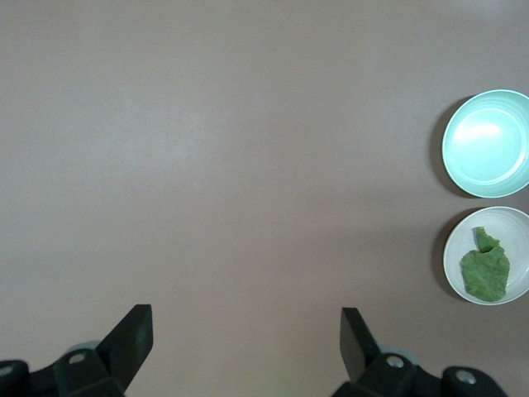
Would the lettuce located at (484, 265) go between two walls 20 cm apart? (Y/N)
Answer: Y.
